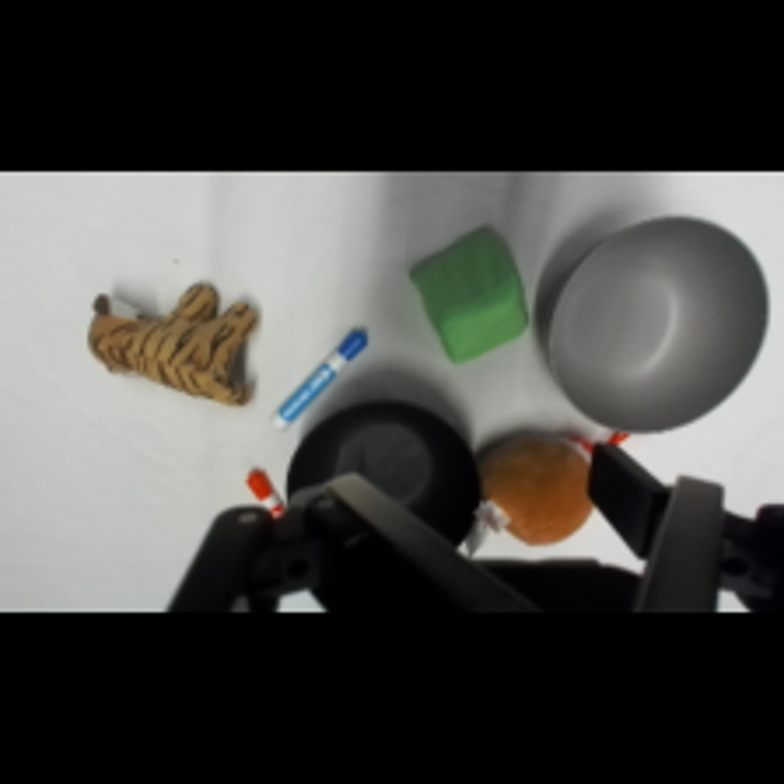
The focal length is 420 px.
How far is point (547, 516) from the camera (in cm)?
35.8
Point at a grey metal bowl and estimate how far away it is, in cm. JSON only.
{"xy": [666, 316], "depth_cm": 39.4}
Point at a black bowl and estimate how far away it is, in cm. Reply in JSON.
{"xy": [414, 460], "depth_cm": 43.7}
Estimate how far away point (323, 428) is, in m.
0.385
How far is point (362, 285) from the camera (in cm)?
38.9
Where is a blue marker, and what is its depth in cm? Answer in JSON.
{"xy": [355, 344], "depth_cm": 38.9}
